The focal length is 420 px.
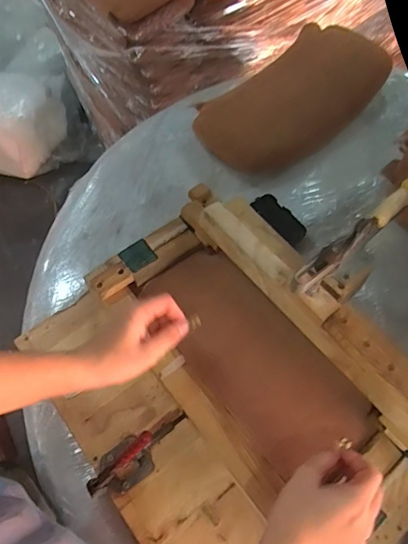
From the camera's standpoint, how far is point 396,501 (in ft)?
1.66

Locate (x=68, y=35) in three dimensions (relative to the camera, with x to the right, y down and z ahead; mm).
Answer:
(-392, -684, 1218)

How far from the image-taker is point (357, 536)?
0.41 meters

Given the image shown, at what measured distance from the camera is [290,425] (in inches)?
20.75

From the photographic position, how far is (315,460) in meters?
0.46

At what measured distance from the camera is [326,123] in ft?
2.73

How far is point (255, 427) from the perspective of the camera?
534mm

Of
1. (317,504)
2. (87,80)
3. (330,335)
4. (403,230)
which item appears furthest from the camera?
(87,80)

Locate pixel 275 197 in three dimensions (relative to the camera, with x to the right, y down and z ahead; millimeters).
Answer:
(130, -135, 766)

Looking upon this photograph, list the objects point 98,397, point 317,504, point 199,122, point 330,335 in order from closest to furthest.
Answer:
1. point 317,504
2. point 330,335
3. point 98,397
4. point 199,122

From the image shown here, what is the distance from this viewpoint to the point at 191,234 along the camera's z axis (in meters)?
0.68

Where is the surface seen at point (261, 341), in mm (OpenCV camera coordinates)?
(78, 94, 569)

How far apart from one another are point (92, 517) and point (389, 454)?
389mm

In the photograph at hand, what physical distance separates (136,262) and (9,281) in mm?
1215

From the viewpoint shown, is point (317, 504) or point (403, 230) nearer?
point (317, 504)

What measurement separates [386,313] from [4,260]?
1488 mm

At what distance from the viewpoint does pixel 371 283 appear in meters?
0.71

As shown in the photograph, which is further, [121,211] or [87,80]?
[87,80]

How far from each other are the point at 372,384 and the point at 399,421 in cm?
5.0

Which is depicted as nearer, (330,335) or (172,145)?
(330,335)

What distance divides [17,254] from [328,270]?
1.51 metres

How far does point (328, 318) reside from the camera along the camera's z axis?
523 millimetres

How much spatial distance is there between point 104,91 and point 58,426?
1043 millimetres
